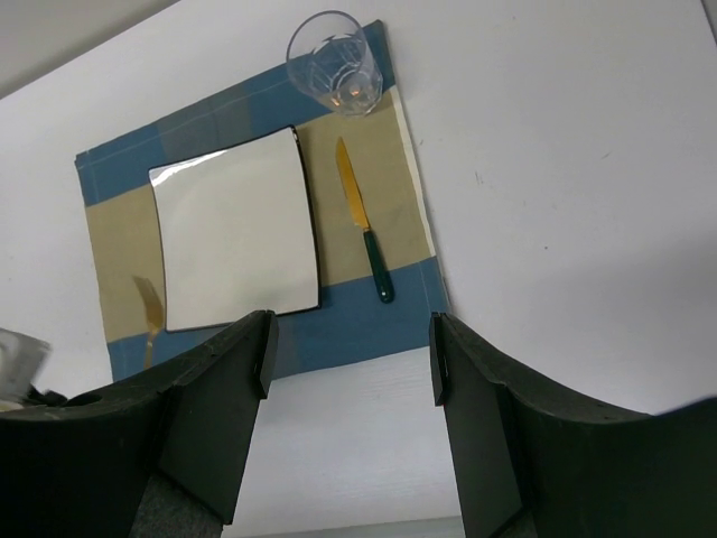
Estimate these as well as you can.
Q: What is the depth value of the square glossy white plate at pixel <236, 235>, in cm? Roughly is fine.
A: Approximately 54 cm.
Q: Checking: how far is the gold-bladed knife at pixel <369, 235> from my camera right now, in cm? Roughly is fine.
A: Approximately 49 cm.
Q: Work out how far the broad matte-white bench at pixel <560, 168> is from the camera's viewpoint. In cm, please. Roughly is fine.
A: Approximately 44 cm.
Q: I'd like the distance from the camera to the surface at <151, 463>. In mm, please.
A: Approximately 71 mm.
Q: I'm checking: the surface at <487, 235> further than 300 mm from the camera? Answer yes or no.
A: Yes.
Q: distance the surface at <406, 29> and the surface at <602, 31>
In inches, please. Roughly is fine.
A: Approximately 8 in.
